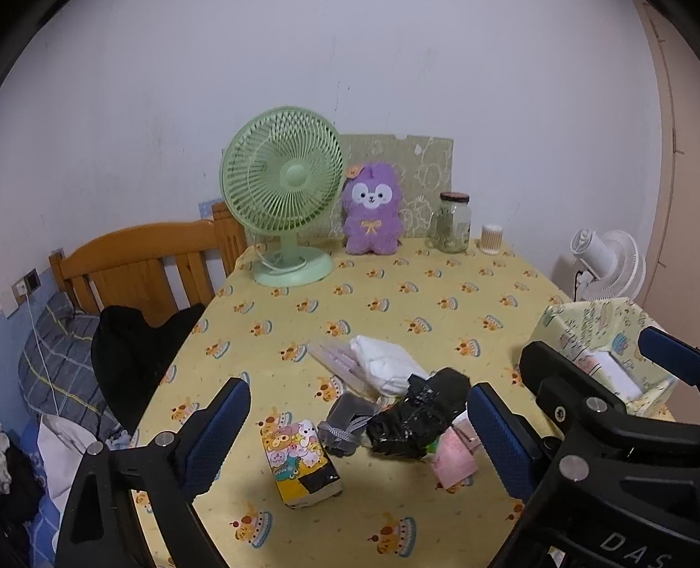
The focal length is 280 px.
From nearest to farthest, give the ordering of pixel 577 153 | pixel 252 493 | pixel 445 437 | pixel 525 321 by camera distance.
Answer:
pixel 252 493, pixel 445 437, pixel 525 321, pixel 577 153

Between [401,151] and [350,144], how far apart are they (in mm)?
129

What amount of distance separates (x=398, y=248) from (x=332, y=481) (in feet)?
1.885

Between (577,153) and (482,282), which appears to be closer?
(482,282)

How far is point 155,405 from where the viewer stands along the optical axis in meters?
0.266

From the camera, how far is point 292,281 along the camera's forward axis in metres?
0.532

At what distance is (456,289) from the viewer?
0.492 metres

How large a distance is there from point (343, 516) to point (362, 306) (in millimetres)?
324

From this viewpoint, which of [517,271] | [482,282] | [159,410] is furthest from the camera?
[517,271]

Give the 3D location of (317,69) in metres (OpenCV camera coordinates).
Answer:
(-0.083, -0.527, 0.536)

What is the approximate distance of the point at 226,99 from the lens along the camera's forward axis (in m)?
0.551

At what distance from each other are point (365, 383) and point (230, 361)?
18.9 centimetres

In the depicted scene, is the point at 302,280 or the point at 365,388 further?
the point at 302,280

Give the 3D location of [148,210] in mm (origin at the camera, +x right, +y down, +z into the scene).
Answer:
(-598, -229, 662)

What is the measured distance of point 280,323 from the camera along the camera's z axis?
1.389 feet

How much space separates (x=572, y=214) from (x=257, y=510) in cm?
107.2

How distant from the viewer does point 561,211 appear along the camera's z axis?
702 millimetres

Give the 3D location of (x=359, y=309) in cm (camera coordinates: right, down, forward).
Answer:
(1.5, 4.1, 45.0)

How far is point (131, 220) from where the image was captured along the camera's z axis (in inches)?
26.26

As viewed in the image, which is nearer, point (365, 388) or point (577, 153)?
point (365, 388)

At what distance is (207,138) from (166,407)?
641 millimetres

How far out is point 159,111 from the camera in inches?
20.98

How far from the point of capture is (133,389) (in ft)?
1.714
